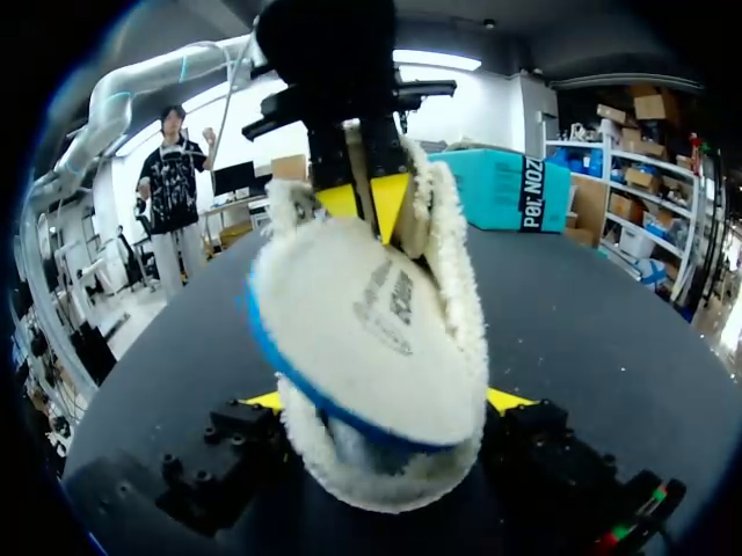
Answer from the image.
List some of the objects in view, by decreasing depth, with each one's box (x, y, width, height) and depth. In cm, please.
black computer monitor: [213, 161, 42, 35], 234.1 cm
brown cardboard box: [271, 154, 36, 27], 152.9 cm
brown cardboard box: [563, 228, 32, 19], 138.8 cm
desk: [199, 197, 71, 50], 126.6 cm
teal cardboard box: [429, 149, 141, 84], 35.3 cm

